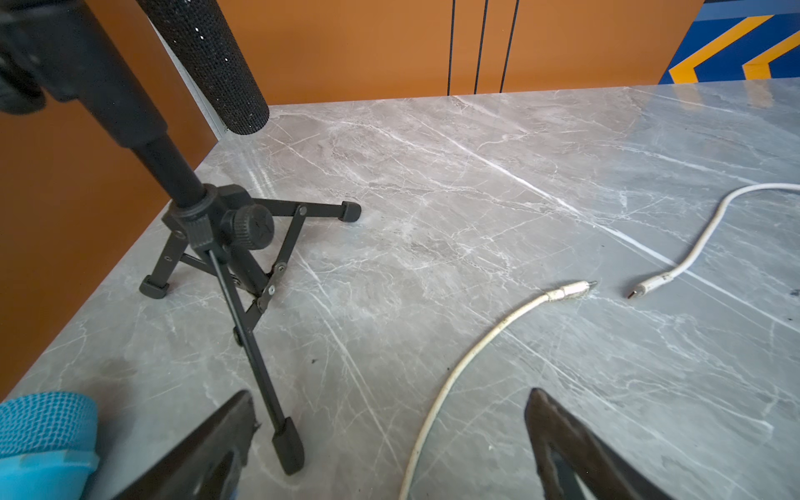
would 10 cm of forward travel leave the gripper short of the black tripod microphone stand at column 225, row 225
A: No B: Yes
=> A
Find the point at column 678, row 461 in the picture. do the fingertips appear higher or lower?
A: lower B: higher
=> B
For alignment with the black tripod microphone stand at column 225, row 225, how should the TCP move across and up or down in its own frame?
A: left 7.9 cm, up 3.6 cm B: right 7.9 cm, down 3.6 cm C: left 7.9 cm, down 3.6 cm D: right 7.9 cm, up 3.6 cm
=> A
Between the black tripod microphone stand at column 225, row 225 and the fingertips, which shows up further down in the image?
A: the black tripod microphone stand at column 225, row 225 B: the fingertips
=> B
